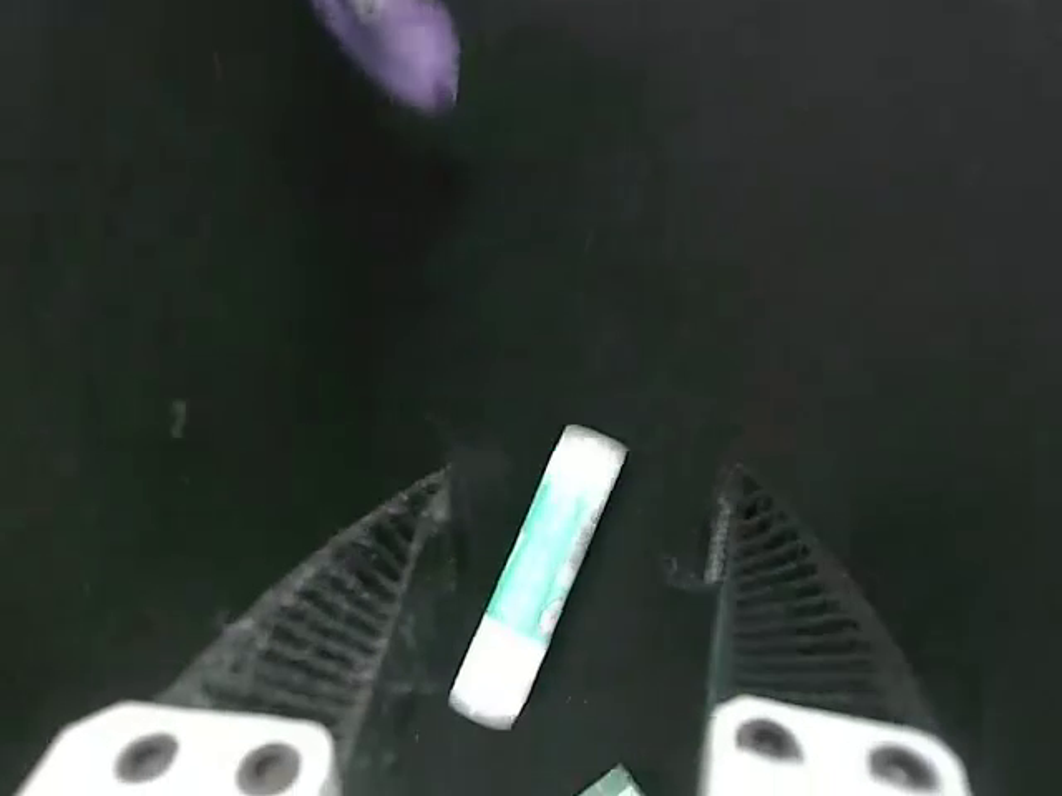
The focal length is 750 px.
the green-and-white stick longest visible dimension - 9.2 centimetres
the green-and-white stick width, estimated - 2.1 centimetres
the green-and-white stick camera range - 22.4 centimetres
